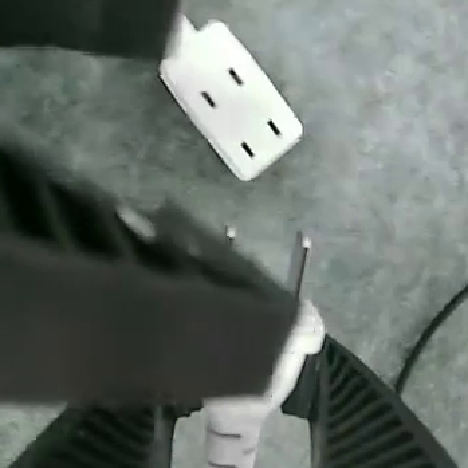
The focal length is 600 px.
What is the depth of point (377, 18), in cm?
23.3
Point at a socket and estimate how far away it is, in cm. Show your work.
Pixel: (232, 99)
Endpoints: (189, 119), (257, 65)
Size in the image = √((257 − 189)² + (119 − 65)²) = 87 px
True size ≈ 3.0 cm
Distance = focal length × true size ÷ size in the image = 600 × 3.0 ÷ 87 = 20.7 cm
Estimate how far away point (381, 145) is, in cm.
24.6
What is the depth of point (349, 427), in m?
0.100
